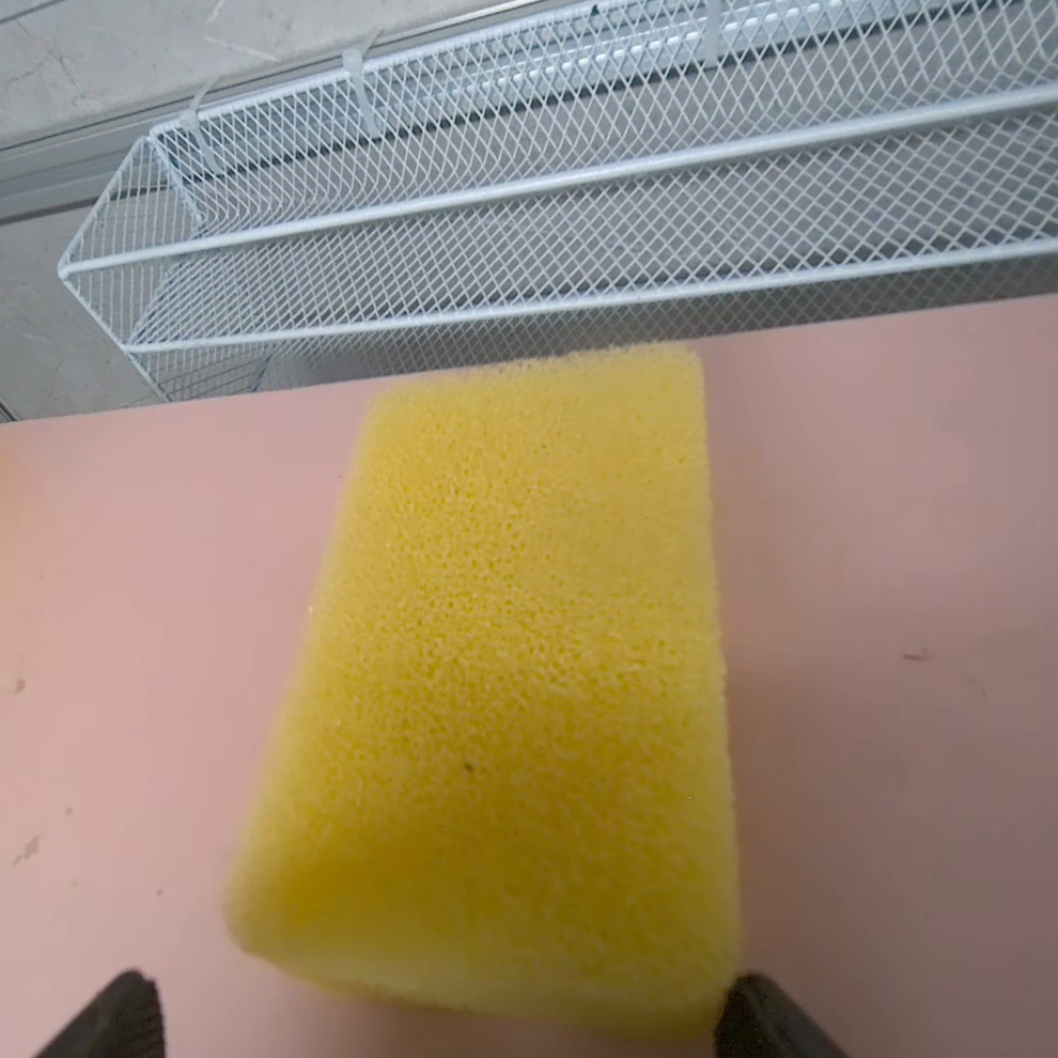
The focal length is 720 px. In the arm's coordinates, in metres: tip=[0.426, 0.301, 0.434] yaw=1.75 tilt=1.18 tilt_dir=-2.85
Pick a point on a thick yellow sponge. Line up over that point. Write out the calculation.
Thick yellow sponge: pixel (508, 675)
Going straight down, the gripper lands at: (455, 1006)
Gap right in the image ~ 0.011 m
Gap up in the image ~ 0.039 m
Image right, in the arm's axes = (cos(yaw), sin(yaw)) = (cos(1.75), sin(1.75)) = (-0.178, 0.984)
Image up, in the arm's axes = (-sin(yaw), cos(yaw)) = (-0.984, -0.178)
Move = gap right * image right + gap up * image up = 0.011 * (-0.178, 0.984) + 0.039 * (-0.984, -0.178) = (-0.040, 0.004) m
Goal = tip + move = (0.426, 0.301) + (-0.040, 0.004) = (0.386, 0.305) m
Length of the move = sqrt((-0.040)**2 + 0.004**2) = 0.040 m
Lined up before the move (within 0.02 m)? 0.040 >= 0.02, so no
